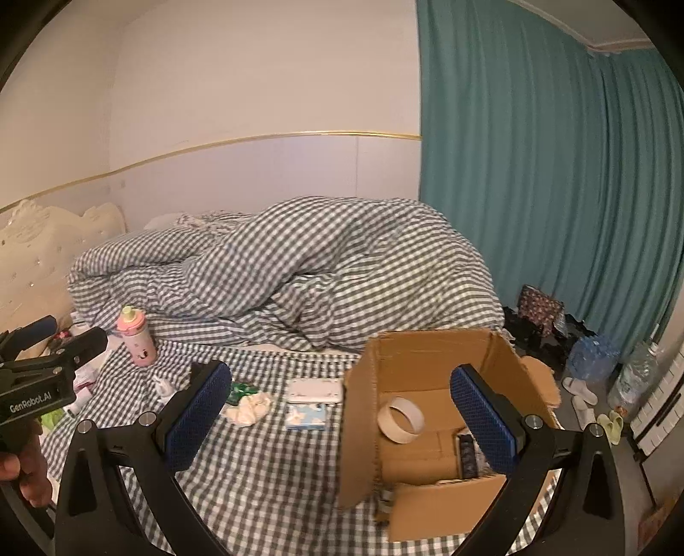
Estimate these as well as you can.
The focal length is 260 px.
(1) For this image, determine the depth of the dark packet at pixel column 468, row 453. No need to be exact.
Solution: 13 inches
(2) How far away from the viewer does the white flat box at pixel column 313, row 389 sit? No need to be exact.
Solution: 19 inches
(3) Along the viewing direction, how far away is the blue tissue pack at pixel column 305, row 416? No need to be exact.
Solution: 17 inches
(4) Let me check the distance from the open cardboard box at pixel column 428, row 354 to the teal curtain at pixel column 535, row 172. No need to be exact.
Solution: 63 inches
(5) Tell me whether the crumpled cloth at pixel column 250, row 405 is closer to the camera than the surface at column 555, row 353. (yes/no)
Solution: yes
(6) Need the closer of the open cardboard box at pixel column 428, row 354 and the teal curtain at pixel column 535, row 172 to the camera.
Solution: the open cardboard box
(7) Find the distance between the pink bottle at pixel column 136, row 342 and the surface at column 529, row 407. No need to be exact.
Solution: 33 inches
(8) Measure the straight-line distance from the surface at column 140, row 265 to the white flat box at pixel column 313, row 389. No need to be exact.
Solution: 25 inches
